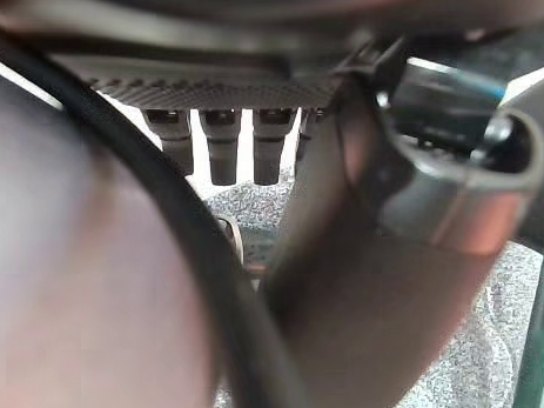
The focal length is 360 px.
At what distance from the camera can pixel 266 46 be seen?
0.203 ft

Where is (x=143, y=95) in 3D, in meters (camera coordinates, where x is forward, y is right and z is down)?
(0.082, -0.030, -0.025)

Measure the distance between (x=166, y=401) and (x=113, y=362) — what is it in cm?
2.2

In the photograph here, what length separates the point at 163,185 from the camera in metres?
0.069

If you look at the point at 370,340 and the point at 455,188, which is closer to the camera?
the point at 455,188

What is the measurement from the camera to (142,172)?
6.8 centimetres

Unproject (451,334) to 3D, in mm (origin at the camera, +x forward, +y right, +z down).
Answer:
(82, 39, 29)

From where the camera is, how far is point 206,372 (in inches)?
3.17

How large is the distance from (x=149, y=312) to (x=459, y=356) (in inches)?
26.14

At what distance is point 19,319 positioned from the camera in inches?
2.09

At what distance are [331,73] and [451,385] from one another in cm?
66.2

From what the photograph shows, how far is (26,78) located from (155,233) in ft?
0.122

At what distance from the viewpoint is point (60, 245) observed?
0.059m

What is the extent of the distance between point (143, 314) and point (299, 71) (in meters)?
0.056

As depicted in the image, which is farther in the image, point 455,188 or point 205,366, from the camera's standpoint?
point 205,366

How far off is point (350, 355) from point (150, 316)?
4.6 cm

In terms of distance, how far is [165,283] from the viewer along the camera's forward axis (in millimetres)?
71

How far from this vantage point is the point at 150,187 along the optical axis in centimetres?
6.9

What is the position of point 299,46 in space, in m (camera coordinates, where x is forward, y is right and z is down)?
(0.062, 0.005, -0.027)

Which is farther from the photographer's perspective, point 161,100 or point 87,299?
point 161,100

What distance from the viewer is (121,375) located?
6.7 centimetres
